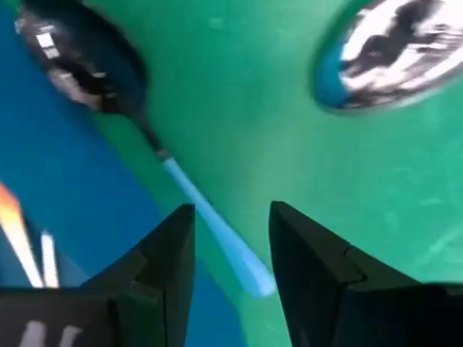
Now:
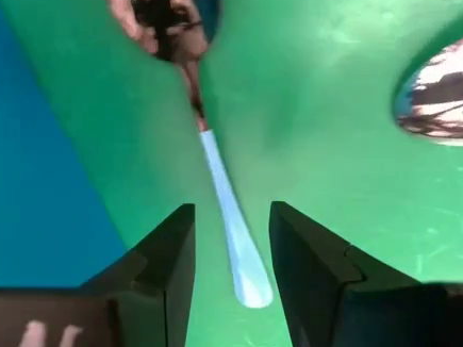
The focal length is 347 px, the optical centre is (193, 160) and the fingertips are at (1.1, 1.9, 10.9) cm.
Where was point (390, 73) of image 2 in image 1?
[303, 62]
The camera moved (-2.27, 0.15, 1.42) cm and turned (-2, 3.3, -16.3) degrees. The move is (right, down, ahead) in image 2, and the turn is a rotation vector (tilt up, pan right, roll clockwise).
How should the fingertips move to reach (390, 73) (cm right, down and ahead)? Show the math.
In image 1: (303, 62)
Lens distortion: small
Without the rotation = (303, 62) rotated by (2, -3.3, 16.3) degrees = (307, 83)
Parallax in x = 307 − 390 = -83 px
Pixels from centre = 307 − 193 = 114 px
Depth = (focal length × move right − pixels from centre × move ahead) ÷ parallax = (347 × (-2.27) − 114 × 1.42) ÷ (-83) = (-787.69 − 161.88) ÷ (-83) = -949.57 ÷ (-83) = 11.4 cm
Right of the camera = (x − centre x) × depth ÷ focal length = (390 − 193) × 11.4 ÷ 347 = 6.5 cm
Down from the camera = (y − centre y) × depth ÷ focal length = (73 − 160) × 11.4 ÷ 347 = -2.9 cm
Offset = (right, down, depth) − fingertips = (6.5, -2.9, 11.4) − (1.1, 1.9, 10.9) = (5.4, -4.8, 0.5) cm
Is that point where the fingertips would close? no
